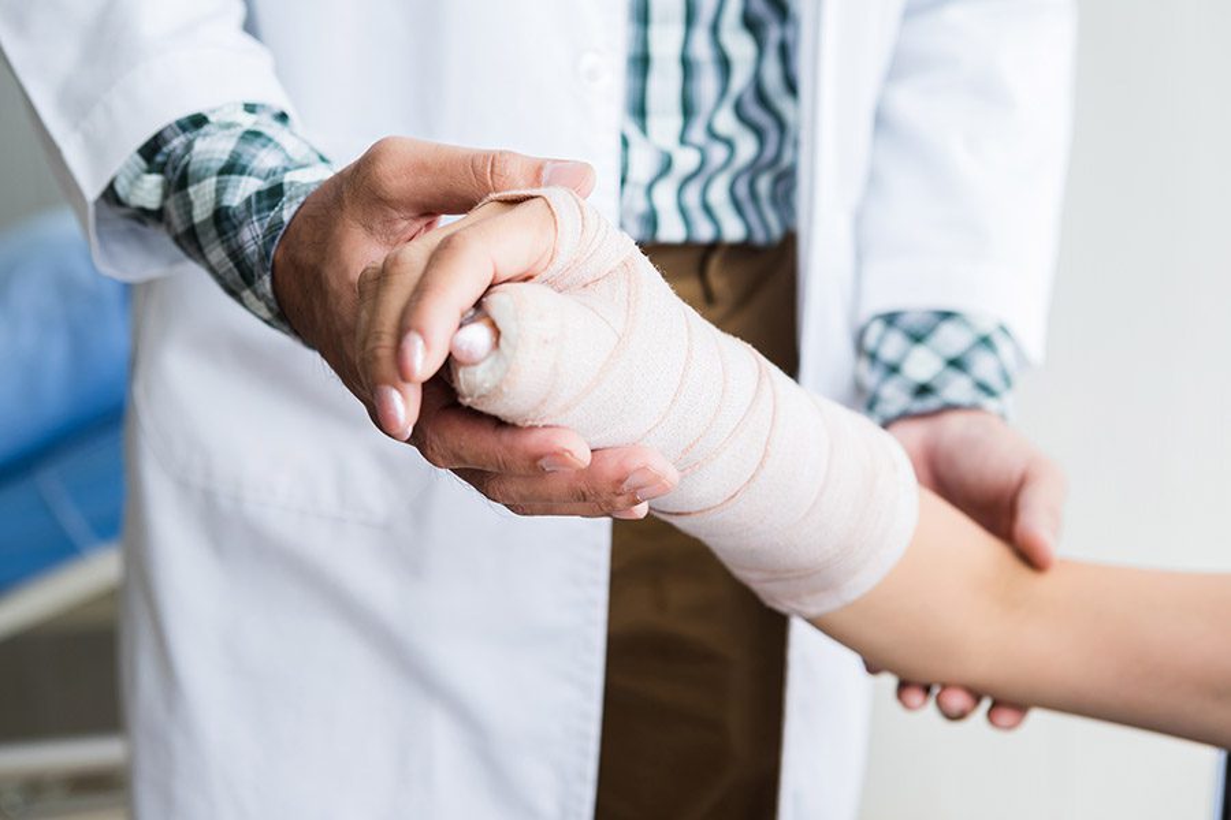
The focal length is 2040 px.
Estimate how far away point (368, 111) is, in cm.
90.2
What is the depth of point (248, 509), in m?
0.91
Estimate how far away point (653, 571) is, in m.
0.97
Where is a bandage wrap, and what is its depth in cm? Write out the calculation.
Location: (695, 414)
Edge pixels: (494, 197), (892, 566)
Apparent size = sqrt((892 - 494)**2 + (566 - 197)**2) = 543 px
Real size ~ 20.0 cm
Depth = focal length * real size / apparent size = 2040 * 20.0 / 543 = 75.1 cm
